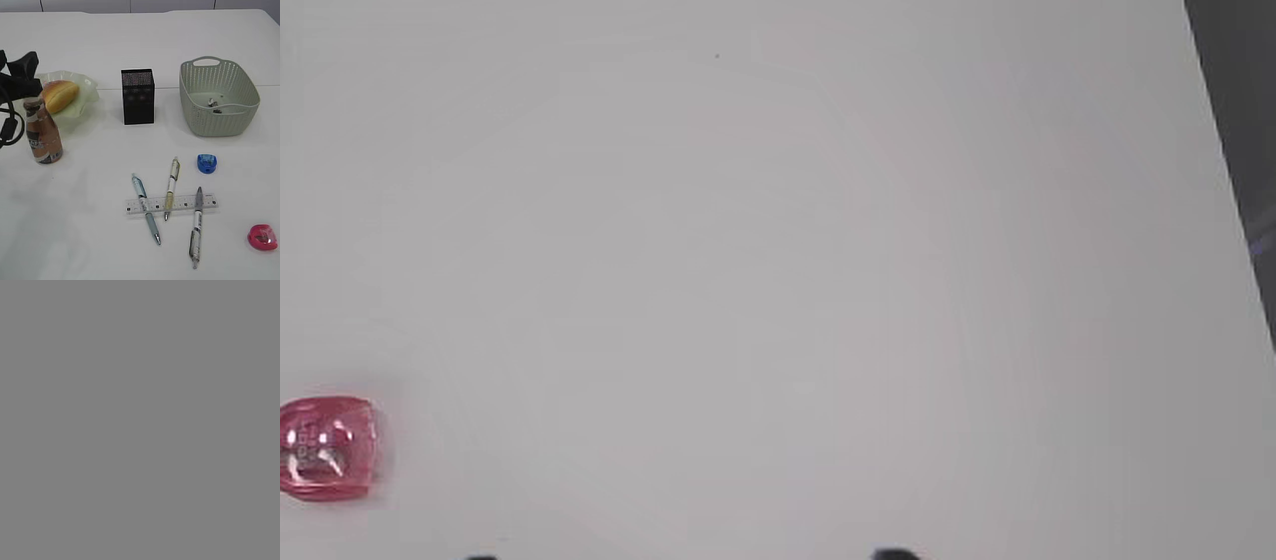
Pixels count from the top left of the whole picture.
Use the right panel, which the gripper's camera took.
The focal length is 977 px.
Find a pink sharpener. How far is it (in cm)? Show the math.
Pixel: (318, 451)
Edges: (317, 396), (317, 500)
Size in pixels = 500 - 396 = 104 px
Real size ≈ 3.8 cm
Distance from the camera = focal length * real size / size in pixels = 977 * 3.8 / 104 = 35.7 cm
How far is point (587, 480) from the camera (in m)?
0.376
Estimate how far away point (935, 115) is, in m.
0.431
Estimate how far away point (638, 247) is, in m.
0.404
